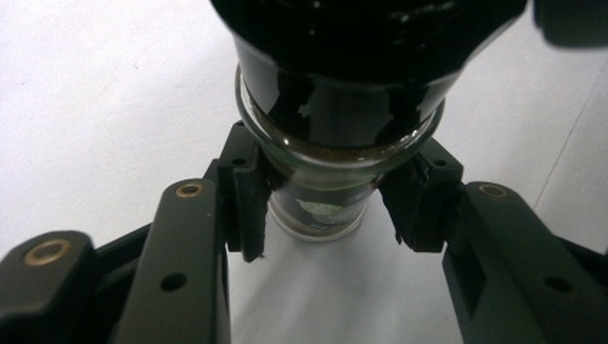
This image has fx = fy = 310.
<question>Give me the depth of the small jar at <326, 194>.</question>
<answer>I'd estimate 68 mm.</answer>
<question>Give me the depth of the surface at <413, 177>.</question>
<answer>I'd estimate 70 mm.</answer>
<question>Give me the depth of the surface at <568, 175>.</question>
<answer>I'd estimate 139 mm.</answer>
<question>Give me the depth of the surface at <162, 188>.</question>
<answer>I'd estimate 135 mm.</answer>
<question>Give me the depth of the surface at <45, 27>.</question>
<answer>I'd estimate 168 mm.</answer>
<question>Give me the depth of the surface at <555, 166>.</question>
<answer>I'd estimate 141 mm.</answer>
